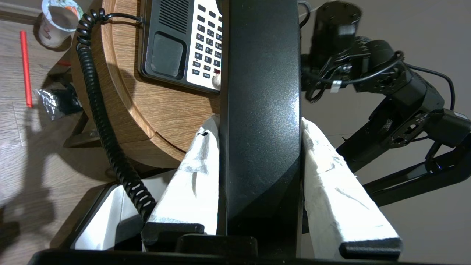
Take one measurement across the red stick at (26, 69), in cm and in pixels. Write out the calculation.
Actual span ≈ 23.9 cm
Endpoints: (23, 30), (29, 107)
Span in pixels = √((29 − 23)² + (107 − 30)²) = 77 px
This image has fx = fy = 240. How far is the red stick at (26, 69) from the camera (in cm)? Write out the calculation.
Depth = focal length × actual span ÷ span in pixels = 240 × 23.9 ÷ 77 = 74.5 cm
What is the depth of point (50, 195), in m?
0.734
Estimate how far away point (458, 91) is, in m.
0.696
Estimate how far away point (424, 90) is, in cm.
36.7
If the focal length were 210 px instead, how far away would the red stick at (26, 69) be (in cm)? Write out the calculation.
Depth = focal length × actual span ÷ span in pixels = 210 × 23.9 ÷ 77 = 65.2 cm
